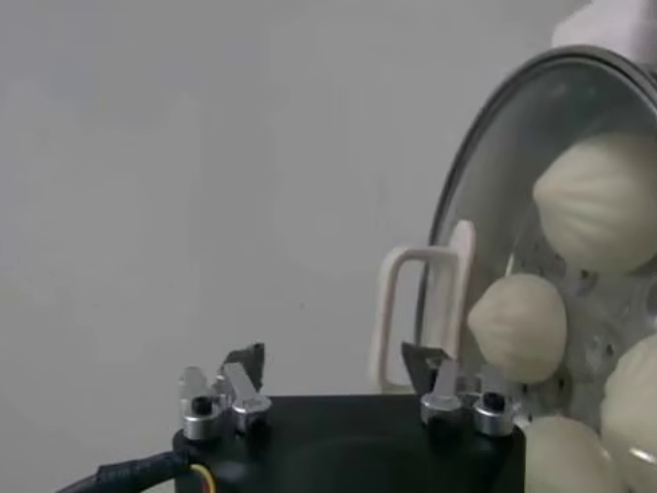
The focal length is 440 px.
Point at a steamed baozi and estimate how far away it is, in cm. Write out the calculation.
Pixel: (609, 201)
Edges: (591, 137), (633, 270)
Apparent span = sqrt((633 - 591)^2 + (270 - 137)^2) = 139 px
True span: about 7.8 cm
Distance = focal length * true span / apparent span = 440 * 7.8 / 139 = 24.7 cm
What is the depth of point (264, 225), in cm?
58.7
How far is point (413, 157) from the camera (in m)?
0.580
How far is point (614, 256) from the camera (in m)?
0.239
